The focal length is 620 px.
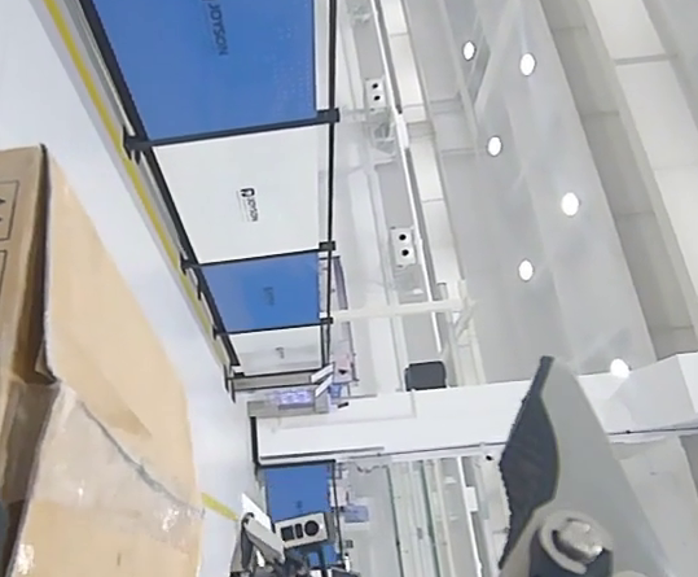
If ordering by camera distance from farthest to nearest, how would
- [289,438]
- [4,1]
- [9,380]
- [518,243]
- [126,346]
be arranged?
1. [518,243]
2. [289,438]
3. [4,1]
4. [126,346]
5. [9,380]

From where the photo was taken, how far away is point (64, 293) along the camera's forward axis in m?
0.27

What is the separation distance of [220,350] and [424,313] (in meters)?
4.40

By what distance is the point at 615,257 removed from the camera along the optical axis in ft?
28.61

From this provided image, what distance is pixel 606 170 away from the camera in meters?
8.83

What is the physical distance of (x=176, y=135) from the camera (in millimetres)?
3232

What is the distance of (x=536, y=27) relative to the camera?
951.8 cm

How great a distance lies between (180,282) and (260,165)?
119.4 centimetres

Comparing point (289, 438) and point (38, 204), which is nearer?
point (38, 204)

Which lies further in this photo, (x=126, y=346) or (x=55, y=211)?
(x=126, y=346)

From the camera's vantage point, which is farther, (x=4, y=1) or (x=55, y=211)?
(x=4, y=1)

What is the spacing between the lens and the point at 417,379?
25.955 ft

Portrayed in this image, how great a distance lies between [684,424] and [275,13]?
6258 millimetres

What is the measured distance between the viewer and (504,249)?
10041 millimetres

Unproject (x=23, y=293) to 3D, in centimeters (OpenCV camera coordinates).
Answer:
(-13.2, 0.1, 23.5)

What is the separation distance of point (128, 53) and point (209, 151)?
768mm

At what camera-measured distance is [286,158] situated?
354.7 centimetres

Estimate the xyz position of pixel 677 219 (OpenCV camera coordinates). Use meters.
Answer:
(3.529, -0.727, 7.423)

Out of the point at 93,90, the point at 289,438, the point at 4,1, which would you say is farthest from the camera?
the point at 289,438

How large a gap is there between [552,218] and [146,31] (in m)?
7.66

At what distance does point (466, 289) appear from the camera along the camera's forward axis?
9.79 m

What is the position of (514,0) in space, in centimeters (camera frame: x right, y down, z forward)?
(235.3, -416.2, 973.2)

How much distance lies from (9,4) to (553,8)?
353.15 inches
